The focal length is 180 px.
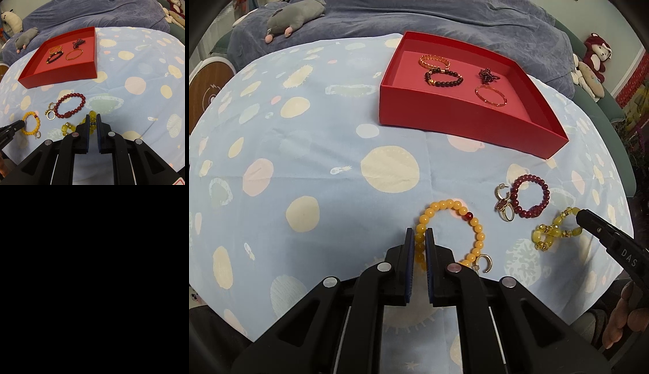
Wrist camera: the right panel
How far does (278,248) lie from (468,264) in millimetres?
162

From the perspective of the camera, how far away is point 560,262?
146 mm

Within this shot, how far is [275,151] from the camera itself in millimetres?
145

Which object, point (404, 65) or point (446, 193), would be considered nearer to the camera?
point (446, 193)

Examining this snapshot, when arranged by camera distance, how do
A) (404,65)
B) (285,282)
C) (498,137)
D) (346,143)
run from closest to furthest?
(285,282)
(346,143)
(498,137)
(404,65)

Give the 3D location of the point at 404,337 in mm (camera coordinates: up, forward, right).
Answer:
(-115, 99, -11)

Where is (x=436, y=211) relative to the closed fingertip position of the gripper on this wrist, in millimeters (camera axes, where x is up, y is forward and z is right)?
(14, 18, 14)

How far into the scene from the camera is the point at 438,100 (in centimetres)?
14.8

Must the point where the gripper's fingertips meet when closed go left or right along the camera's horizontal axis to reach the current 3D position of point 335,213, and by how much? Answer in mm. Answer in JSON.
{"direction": "left", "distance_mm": 69}

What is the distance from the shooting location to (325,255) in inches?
4.63

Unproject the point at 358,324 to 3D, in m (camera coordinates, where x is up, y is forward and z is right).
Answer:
(-0.044, 0.041, -0.019)

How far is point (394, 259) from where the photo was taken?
0.276 feet

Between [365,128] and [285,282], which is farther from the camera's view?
[365,128]

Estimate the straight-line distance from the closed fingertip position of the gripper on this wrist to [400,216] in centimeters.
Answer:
2.2

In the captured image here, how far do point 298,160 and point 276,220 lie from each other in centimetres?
6.3

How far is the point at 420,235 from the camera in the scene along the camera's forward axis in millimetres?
133

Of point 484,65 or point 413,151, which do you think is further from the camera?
point 484,65

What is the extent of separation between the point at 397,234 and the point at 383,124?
0.116 meters

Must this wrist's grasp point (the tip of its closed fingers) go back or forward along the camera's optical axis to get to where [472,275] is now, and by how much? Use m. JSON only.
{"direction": "back", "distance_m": 0.063}

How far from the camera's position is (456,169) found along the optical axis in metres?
0.172

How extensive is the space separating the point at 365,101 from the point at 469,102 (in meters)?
0.126

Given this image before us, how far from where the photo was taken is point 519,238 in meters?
0.152

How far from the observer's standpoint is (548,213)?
171mm

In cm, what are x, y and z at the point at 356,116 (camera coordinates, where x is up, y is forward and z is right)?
(8.1, 18.1, -7.2)

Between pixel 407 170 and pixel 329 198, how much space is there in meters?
0.074

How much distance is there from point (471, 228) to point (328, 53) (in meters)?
0.409

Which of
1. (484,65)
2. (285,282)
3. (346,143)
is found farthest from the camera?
(484,65)
